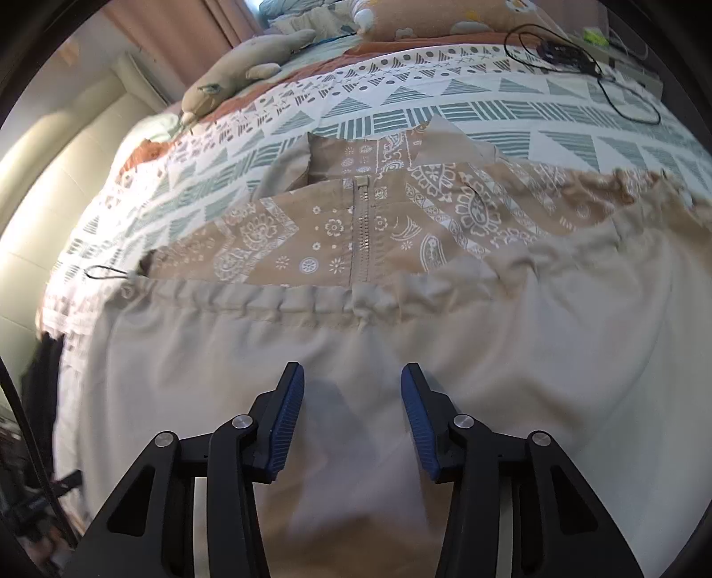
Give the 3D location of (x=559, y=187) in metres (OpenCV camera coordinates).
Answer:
(0.126, -0.070, 0.128)

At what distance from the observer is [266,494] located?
0.096 metres

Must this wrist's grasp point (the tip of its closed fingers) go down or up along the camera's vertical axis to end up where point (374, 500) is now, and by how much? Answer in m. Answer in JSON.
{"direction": "down", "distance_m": 0.039}

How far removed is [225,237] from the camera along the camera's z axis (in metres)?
0.193

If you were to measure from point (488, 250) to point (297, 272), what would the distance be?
0.105 m

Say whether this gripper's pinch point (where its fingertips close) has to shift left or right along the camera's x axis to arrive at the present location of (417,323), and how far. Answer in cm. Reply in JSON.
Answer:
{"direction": "right", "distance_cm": 2.7}

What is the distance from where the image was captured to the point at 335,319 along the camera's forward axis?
5.31 inches

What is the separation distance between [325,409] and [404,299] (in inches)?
2.31

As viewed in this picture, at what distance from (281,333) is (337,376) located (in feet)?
0.128

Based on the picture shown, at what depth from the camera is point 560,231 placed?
0.122 m

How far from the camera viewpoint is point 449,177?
150mm

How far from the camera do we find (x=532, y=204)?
134mm

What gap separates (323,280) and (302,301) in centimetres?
1.8

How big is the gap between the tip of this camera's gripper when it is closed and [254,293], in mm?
75

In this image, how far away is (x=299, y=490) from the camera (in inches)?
3.72

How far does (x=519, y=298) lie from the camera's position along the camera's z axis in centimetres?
11.1

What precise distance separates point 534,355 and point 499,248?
57 millimetres

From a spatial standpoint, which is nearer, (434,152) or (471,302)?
(471,302)

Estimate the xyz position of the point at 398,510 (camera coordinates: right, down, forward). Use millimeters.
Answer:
(17, 78, 83)

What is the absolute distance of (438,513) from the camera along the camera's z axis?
0.079 meters

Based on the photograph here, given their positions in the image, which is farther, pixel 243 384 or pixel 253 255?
pixel 253 255

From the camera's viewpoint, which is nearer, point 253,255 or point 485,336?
point 485,336

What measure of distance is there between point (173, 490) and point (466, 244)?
15.3cm

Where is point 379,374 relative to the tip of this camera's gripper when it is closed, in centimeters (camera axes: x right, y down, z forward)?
(1.0, -0.6, -1.4)

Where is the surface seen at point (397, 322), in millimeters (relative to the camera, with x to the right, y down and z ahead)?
(20, 9, 125)
